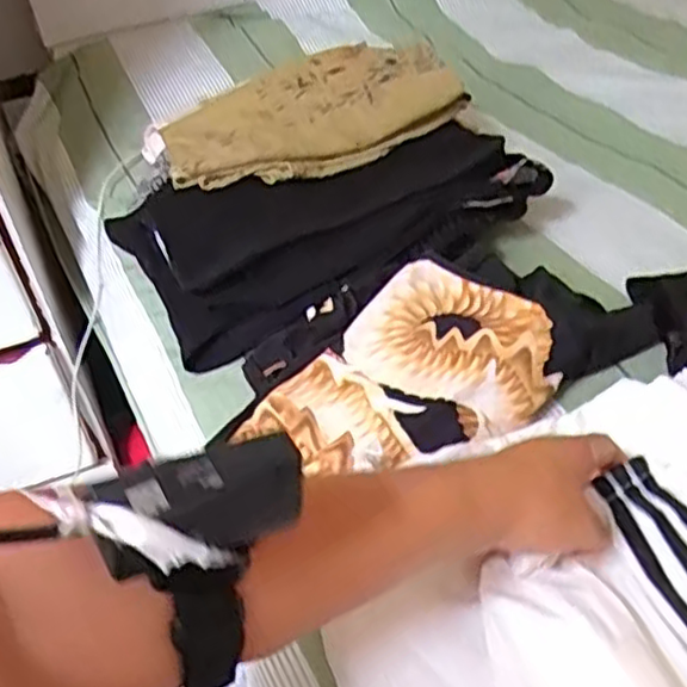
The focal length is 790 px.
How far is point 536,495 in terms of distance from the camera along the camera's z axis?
0.36 meters

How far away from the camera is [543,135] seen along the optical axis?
0.92m

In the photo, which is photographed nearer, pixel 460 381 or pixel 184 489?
pixel 184 489

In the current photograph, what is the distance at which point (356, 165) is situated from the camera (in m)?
0.73

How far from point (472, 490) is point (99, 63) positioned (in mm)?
810

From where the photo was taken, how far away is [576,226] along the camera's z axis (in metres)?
0.70

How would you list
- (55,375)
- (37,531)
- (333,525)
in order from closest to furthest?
(37,531) < (333,525) < (55,375)

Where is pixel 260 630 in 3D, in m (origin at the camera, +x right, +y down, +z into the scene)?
(-0.032, 0.112, 0.307)

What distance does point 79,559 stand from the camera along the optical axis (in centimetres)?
24.5

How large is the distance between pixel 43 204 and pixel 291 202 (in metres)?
0.39

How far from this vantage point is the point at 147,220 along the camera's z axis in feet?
2.38

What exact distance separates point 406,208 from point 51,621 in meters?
0.45

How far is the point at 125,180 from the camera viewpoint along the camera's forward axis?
0.86 meters

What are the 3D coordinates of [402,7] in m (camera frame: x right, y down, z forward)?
(0.083, -0.468, 1.120)

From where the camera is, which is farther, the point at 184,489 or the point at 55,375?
the point at 55,375

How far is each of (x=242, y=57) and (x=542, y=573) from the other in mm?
836

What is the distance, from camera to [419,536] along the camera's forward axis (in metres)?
0.34

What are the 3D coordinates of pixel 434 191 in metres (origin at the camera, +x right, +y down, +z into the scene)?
(0.072, -0.120, 0.632)

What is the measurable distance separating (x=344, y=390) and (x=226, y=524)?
0.832ft

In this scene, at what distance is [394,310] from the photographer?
0.55 meters

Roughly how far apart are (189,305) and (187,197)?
0.13 meters

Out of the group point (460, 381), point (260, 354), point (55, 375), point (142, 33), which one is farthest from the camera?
point (142, 33)
